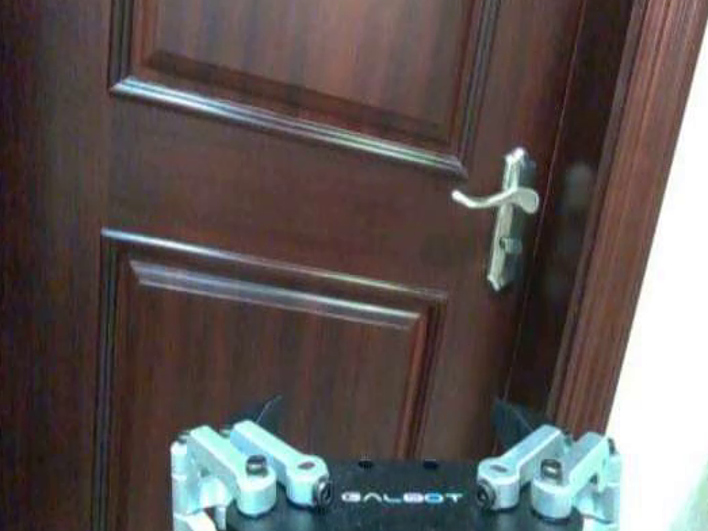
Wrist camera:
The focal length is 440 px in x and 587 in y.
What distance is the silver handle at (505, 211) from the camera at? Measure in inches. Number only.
24.0

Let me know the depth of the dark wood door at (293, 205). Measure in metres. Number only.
0.587

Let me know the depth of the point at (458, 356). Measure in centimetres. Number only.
66.0

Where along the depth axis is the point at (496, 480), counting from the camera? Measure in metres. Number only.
0.131

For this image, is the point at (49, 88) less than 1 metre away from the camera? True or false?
true

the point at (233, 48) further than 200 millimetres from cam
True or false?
true

